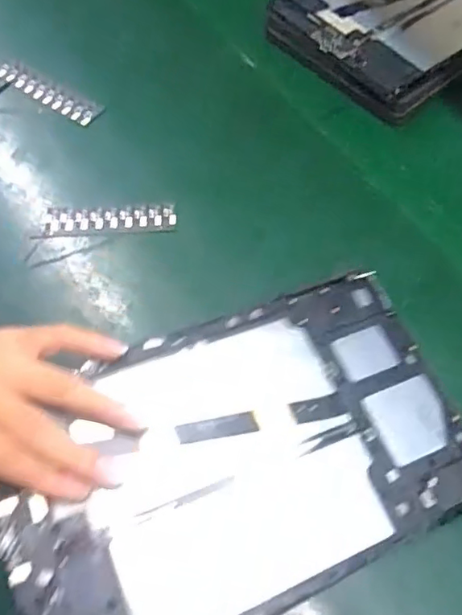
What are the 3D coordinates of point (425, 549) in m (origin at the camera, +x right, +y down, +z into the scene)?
(0.103, 0.129, 0.288)

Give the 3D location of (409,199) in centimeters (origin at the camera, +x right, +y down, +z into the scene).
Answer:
(14.8, -8.9, 45.5)

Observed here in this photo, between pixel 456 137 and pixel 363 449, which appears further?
pixel 456 137

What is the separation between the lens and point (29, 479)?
0.261 metres

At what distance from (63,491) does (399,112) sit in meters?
0.365

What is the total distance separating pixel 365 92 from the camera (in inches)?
17.46

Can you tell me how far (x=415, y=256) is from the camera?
470mm

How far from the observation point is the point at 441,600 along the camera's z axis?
0.903 ft

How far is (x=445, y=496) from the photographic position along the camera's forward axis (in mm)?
283

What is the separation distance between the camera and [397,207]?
0.461 meters

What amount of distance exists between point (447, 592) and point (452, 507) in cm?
4.3

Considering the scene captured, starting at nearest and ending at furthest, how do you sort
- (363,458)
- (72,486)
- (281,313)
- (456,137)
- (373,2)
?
1. (72,486)
2. (363,458)
3. (281,313)
4. (456,137)
5. (373,2)

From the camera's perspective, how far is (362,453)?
295mm

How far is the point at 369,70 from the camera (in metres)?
0.437

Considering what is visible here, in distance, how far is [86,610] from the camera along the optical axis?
25.2cm

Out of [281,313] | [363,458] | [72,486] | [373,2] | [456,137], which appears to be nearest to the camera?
[72,486]

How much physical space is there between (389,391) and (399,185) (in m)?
0.212

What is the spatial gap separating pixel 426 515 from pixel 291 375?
10.0 centimetres

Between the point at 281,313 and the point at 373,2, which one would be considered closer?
the point at 281,313

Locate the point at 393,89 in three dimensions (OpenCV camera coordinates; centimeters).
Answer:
(12.6, -16.8, 42.6)

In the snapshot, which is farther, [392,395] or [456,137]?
[456,137]

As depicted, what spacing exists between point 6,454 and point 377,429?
18.7 cm

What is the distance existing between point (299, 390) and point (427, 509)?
90 mm
